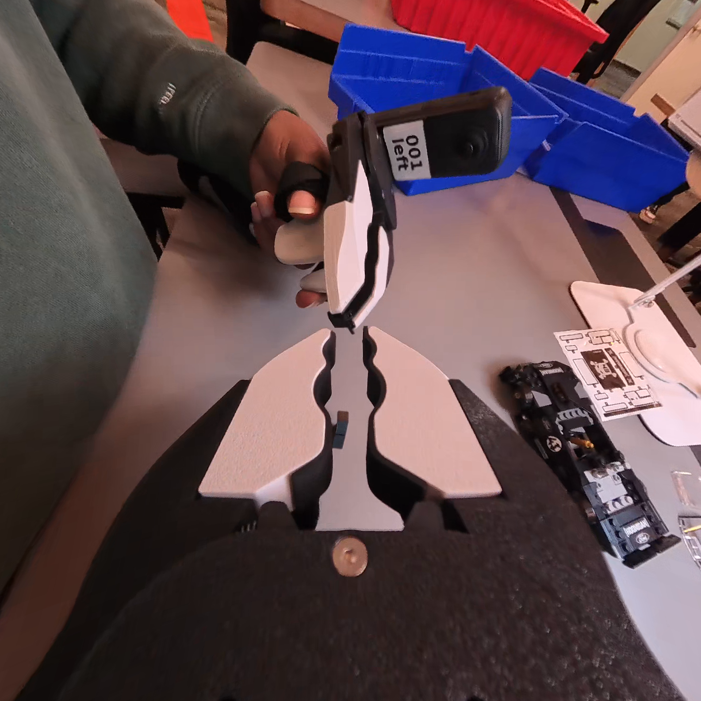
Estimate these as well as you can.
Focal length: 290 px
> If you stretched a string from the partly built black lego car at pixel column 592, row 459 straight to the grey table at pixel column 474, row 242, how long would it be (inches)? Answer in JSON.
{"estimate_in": 11.2}
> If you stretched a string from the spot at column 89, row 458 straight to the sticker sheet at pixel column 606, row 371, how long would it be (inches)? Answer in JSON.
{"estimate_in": 18.9}
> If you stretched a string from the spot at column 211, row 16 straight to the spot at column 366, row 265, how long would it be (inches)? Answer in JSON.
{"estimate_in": 125.3}
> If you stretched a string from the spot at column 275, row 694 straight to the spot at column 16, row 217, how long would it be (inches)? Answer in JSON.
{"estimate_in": 7.4}
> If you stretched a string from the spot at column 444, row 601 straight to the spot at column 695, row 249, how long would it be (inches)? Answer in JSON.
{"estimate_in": 146.5}
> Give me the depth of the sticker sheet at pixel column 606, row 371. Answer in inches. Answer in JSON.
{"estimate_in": 13.3}
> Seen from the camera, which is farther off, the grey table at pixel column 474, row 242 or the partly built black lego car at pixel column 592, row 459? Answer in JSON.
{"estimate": "grey table"}
